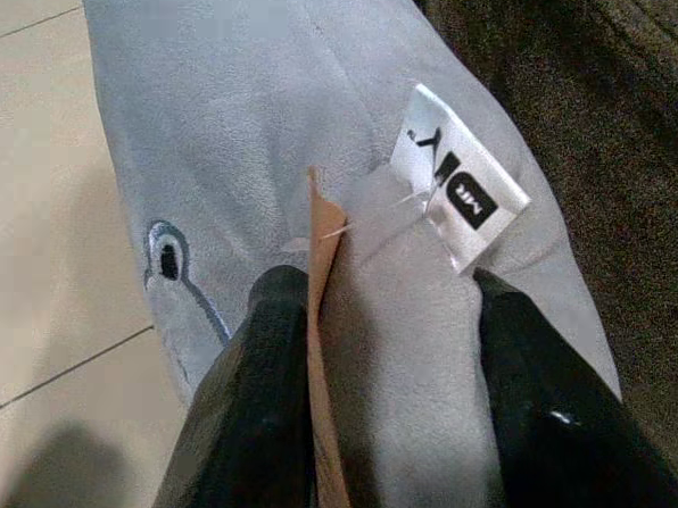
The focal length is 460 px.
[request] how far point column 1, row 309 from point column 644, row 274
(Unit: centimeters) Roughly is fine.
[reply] Around 56 centimeters, point to point.
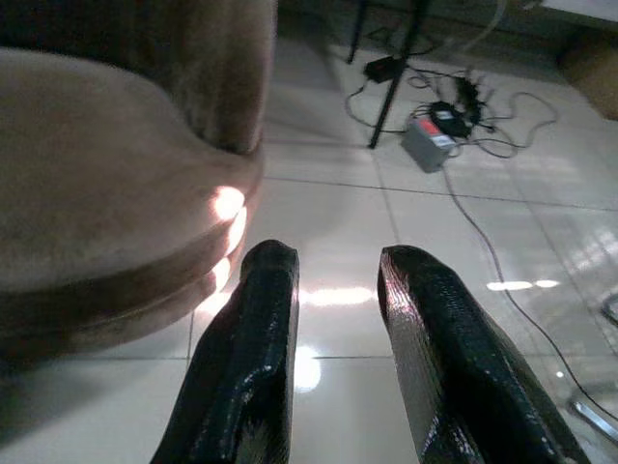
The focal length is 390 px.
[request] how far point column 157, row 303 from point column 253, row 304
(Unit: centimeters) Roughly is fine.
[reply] Around 57 centimeters, point to point.
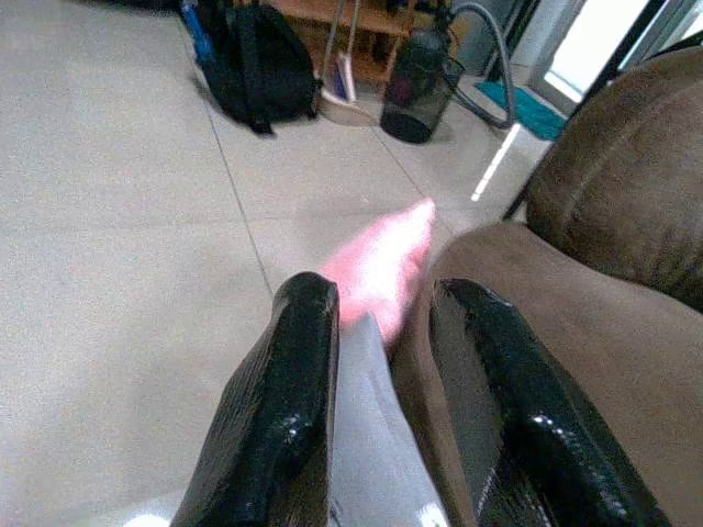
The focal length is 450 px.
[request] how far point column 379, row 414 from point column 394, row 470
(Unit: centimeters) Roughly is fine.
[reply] Around 4 centimeters, point to point.
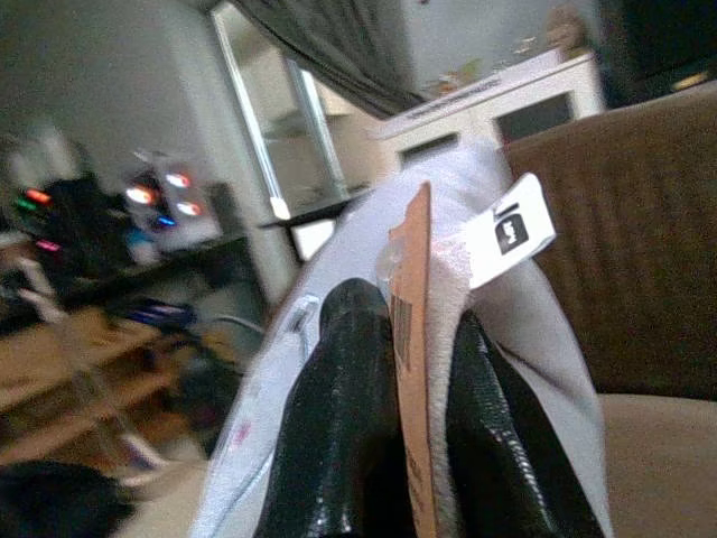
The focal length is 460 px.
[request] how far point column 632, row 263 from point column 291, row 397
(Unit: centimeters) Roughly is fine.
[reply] Around 59 centimeters, point to point.
